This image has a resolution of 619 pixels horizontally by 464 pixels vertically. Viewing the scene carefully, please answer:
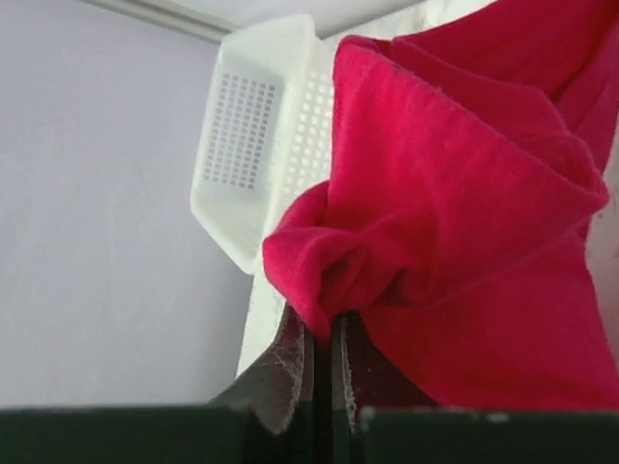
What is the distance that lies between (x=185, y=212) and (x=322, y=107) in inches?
14.96

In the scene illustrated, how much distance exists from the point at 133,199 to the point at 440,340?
0.70 metres

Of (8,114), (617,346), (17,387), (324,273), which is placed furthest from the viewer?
(17,387)

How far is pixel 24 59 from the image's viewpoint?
2.229ft

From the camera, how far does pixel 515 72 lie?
0.16 metres

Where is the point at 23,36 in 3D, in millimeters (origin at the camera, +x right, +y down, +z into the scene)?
(-374, -256, 674)

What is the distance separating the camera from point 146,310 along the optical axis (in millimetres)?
806

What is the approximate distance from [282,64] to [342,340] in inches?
26.26

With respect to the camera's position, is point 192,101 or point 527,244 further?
point 192,101

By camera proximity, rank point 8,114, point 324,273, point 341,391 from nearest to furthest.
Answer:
1. point 341,391
2. point 324,273
3. point 8,114

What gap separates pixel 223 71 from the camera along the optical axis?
75.5 cm

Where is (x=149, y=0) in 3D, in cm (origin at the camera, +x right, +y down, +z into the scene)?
(-21.9, -31.7, 69.9)

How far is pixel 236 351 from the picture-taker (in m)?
0.88

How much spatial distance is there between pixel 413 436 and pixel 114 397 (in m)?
0.88

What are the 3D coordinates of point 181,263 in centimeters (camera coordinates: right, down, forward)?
(-20.5, 5.0, 81.4)

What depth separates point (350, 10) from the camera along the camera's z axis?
1.873ft

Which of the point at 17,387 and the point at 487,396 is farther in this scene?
the point at 17,387

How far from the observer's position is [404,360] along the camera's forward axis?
0.14m

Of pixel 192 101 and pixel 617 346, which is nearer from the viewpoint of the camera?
pixel 617 346

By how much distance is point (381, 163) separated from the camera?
0.467ft

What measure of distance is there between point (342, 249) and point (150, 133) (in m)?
0.70

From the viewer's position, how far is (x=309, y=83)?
488 millimetres

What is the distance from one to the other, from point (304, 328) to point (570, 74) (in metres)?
0.13
